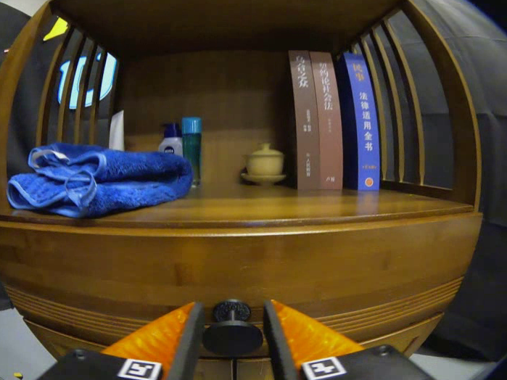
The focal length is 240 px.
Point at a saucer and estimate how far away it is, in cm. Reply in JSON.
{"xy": [262, 179], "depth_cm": 42.1}
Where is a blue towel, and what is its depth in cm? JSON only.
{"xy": [114, 188], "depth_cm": 18.4}
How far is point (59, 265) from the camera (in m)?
0.150
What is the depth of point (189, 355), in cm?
8.5
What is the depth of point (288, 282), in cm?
14.9
